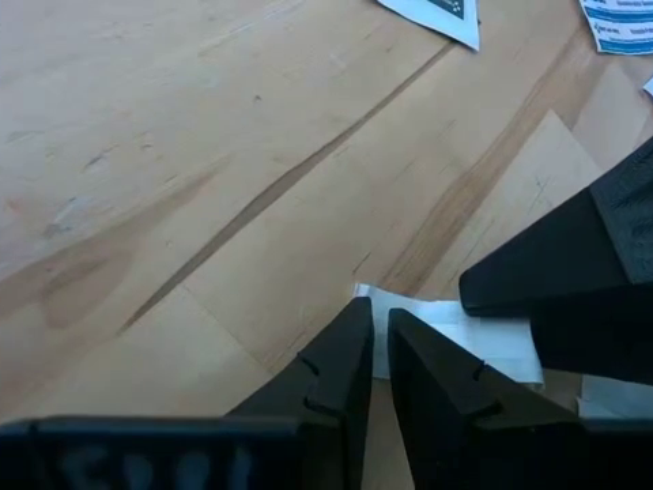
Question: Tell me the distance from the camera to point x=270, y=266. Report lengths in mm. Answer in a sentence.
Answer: The photo places point x=270, y=266 at a depth of 103 mm.

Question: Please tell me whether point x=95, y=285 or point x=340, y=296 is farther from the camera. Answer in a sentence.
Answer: Measured from the camera, the farther of point x=95, y=285 and point x=340, y=296 is point x=340, y=296.

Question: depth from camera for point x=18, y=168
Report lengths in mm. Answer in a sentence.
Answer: The distance between the lens and point x=18, y=168 is 86 mm.

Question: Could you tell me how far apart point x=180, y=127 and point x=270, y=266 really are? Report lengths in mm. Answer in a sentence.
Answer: The real-world distance between point x=180, y=127 and point x=270, y=266 is approximately 38 mm.

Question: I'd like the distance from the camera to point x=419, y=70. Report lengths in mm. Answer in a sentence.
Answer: In this image, the depth of point x=419, y=70 is roughly 144 mm.

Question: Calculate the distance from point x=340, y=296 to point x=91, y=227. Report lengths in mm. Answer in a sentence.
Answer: Point x=340, y=296 and point x=91, y=227 are 57 mm apart.

